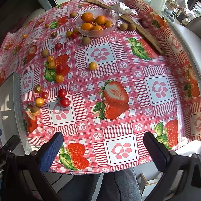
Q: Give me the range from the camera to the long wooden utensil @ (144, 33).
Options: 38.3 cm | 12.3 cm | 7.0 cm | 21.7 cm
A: 21.7 cm
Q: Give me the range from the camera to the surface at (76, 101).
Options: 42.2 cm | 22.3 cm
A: 22.3 cm
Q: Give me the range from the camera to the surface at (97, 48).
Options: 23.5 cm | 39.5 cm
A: 23.5 cm
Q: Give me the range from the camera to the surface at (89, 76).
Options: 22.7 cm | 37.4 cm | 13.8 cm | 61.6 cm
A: 22.7 cm
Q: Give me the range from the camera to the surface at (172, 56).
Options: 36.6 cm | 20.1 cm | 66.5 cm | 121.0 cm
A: 20.1 cm
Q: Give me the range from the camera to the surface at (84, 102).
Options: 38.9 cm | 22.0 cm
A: 22.0 cm
